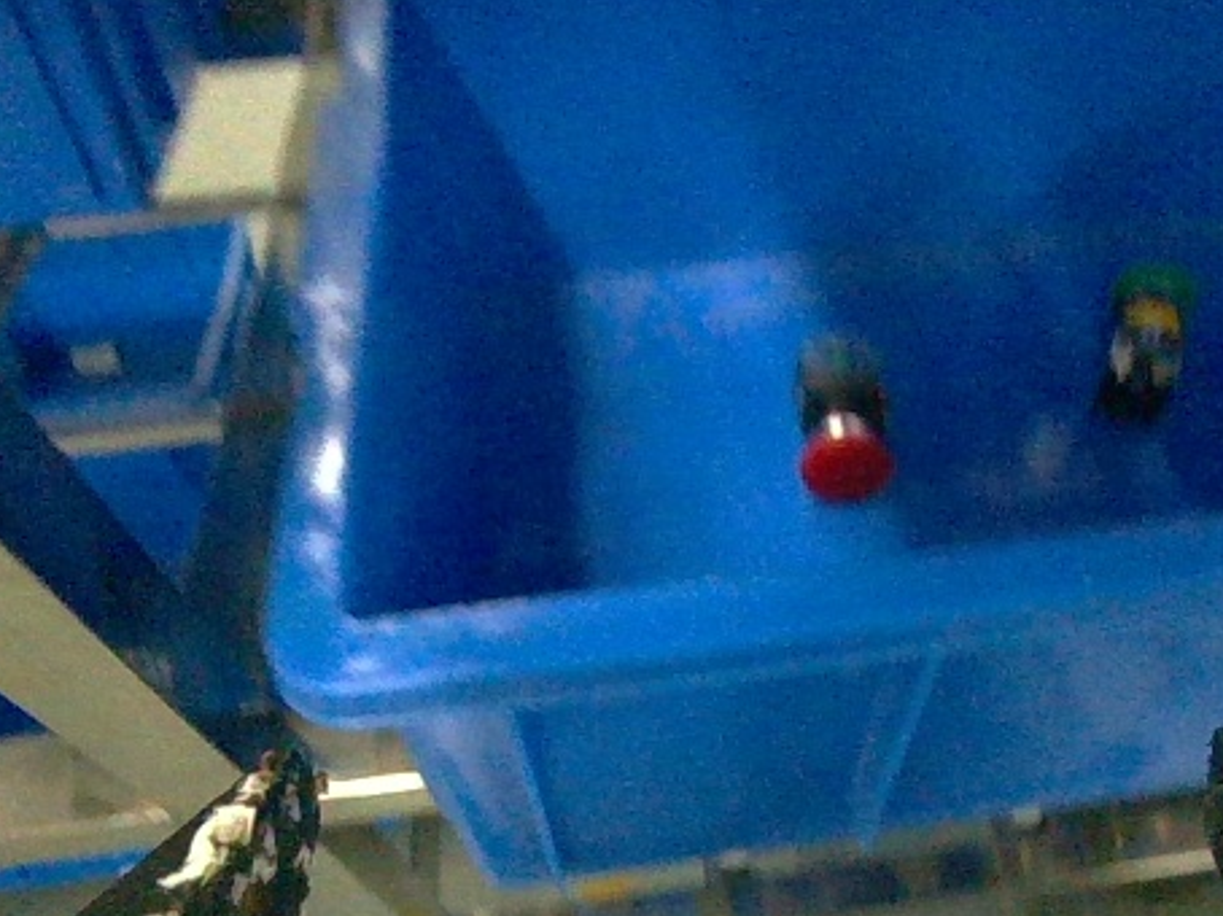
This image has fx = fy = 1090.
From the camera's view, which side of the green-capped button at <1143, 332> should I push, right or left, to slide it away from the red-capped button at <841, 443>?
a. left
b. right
a
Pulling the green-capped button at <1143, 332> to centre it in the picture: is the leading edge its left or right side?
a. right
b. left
b
